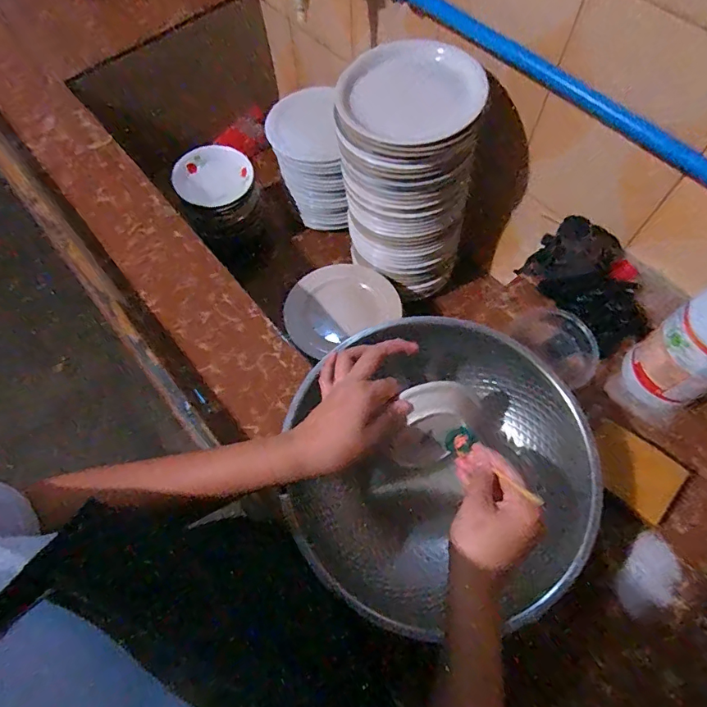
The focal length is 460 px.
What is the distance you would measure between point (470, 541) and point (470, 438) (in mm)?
117

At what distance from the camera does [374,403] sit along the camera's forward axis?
44.3 centimetres

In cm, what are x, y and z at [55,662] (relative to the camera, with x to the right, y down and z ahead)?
(-11.7, 12.2, 18.3)

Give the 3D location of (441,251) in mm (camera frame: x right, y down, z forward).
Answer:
(152, -176, 802)

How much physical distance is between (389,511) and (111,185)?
67.2 cm

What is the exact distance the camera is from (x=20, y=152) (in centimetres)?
74.3

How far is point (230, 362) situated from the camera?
2.036 ft

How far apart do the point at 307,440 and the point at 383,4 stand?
0.722 metres

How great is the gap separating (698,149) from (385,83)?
390 mm

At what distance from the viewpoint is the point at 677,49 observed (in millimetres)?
497

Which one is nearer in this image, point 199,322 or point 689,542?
point 689,542

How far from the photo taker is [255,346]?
632mm

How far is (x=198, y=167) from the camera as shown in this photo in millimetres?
892

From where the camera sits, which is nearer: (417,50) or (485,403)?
(485,403)

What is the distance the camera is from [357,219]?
777mm

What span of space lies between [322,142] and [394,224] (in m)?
0.251

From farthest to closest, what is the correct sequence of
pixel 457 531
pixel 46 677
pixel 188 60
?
pixel 188 60
pixel 457 531
pixel 46 677

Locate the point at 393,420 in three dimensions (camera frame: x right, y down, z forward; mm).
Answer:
(38, 65, 449)

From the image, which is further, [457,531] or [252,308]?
[252,308]

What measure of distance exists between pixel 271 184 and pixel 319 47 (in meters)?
0.406

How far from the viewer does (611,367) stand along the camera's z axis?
604mm

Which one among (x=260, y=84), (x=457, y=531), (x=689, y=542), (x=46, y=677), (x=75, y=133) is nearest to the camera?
(x=46, y=677)

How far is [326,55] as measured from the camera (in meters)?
1.209
